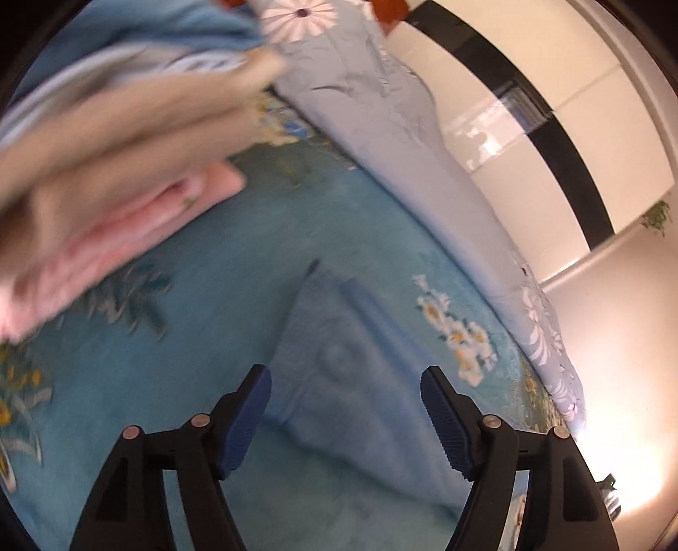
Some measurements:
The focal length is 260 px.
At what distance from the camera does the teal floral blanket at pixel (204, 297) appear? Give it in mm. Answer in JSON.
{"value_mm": 158}

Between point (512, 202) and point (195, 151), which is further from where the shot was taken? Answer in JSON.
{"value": "point (512, 202)"}

